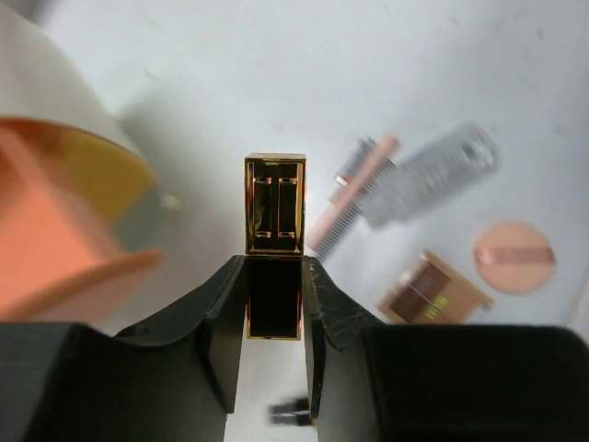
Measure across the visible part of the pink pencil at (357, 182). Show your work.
True size ~ 13.1 cm
Endpoints: (308, 245), (394, 136)
Size in the image = sqrt((394 - 308)**2 + (245 - 136)**2) = 139 px
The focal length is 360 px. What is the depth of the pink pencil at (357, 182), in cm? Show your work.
Distance from the camera = focal length * true size / size in the image = 360 * 13.1 / 139 = 33.9 cm
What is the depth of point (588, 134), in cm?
29.9
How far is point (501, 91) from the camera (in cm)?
32.2
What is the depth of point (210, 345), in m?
0.083
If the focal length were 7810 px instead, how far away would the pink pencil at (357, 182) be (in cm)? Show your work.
Distance from the camera = focal length * true size / size in the image = 7810 * 13.1 / 139 = 736.1 cm
